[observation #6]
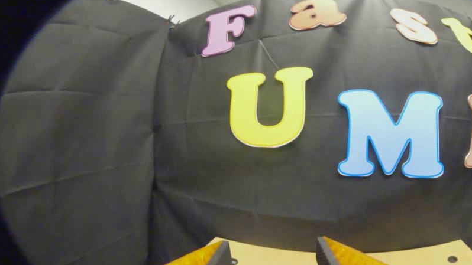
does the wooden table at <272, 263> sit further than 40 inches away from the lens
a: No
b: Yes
a
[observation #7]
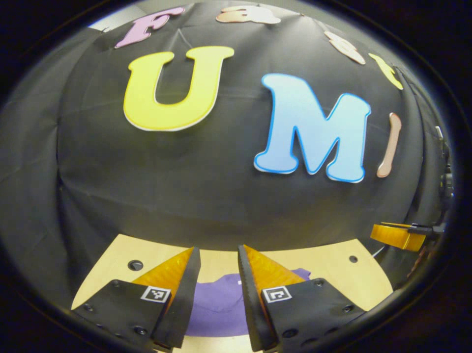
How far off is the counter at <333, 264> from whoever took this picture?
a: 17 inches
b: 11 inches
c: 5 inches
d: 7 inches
a
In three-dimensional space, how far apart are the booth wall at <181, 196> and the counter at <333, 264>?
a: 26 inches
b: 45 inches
a
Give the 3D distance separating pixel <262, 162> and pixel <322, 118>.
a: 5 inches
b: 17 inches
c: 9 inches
c
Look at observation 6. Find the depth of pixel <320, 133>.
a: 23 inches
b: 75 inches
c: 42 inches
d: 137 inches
a
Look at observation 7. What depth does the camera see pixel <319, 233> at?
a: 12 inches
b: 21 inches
b
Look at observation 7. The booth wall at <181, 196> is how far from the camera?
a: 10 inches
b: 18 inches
b
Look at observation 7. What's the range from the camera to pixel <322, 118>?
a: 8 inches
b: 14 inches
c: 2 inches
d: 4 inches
b
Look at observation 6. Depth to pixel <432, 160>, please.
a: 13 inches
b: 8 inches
a
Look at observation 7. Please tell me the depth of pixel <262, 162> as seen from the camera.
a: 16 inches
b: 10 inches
a
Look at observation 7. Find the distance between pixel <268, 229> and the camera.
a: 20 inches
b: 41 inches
a
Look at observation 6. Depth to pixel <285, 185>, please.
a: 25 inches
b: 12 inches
a
